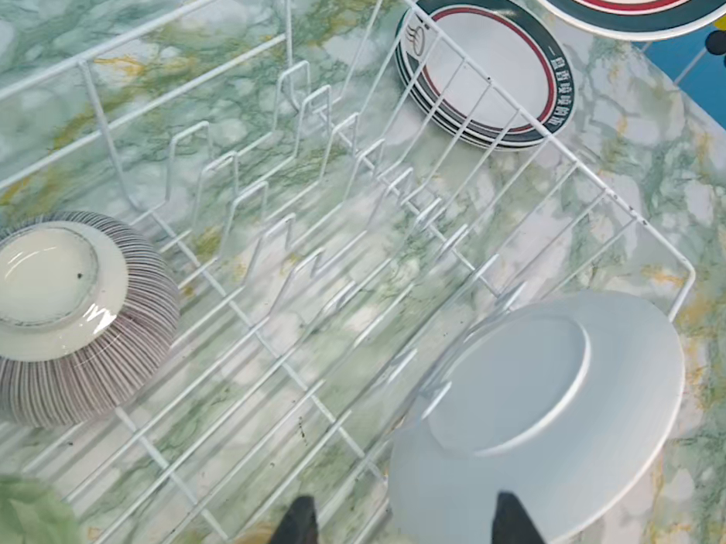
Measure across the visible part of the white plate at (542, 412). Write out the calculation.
True size ≈ 15.8 cm
Opposite edges: (390, 470), (683, 380)
Size in pixels = sqrt((683 - 390)^2 + (470 - 380)^2) = 307 px
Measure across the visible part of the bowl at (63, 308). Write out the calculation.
True size ≈ 10.0 cm
Opposite edges: (16, 227), (108, 412)
Size in pixels = sqrt((108 - 16)^2 + (412 - 227)^2) = 207 px
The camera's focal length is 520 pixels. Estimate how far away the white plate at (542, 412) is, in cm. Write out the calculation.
Distance = focal length * true size / size in pixels = 520 * 15.8 / 307 = 26.8 cm
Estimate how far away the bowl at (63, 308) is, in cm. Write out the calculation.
Distance = focal length * true size / size in pixels = 520 * 10.0 / 207 = 25.1 cm
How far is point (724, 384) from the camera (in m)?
0.45
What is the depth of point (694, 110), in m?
0.60
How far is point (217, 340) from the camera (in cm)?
34.2
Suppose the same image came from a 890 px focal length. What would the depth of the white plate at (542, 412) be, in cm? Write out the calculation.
Distance = focal length * true size / size in pixels = 890 * 15.8 / 307 = 45.8 cm
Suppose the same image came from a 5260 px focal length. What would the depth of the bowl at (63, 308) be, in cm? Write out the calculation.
Distance = focal length * true size / size in pixels = 5260 * 10.0 / 207 = 254.1 cm
